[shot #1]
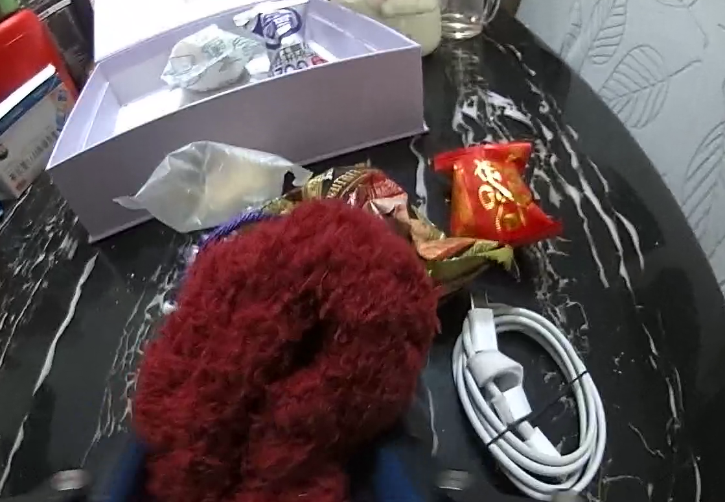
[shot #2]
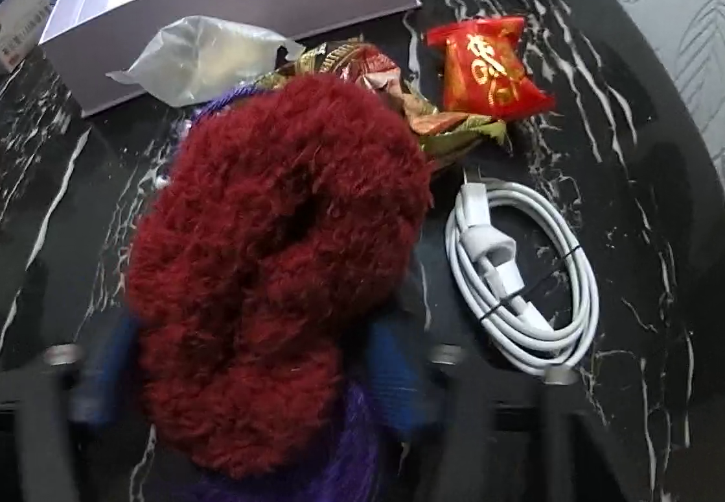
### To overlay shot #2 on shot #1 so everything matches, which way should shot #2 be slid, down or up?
down

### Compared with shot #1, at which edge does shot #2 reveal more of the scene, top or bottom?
bottom

